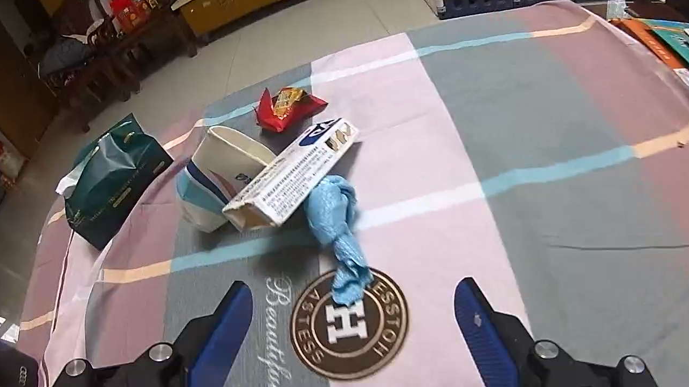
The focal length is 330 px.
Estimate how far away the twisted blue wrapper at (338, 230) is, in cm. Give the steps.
Real size ~ 9.1 cm
Endpoints: (321, 178), (362, 301)
Size in the image = sqrt((362 - 321)**2 + (301 - 178)**2) = 130 px
Distance = focal length * real size / size in the image = 330 * 9.1 / 130 = 23.1 cm
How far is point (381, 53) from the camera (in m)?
0.386
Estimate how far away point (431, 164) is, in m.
0.269
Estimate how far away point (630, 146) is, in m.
0.219
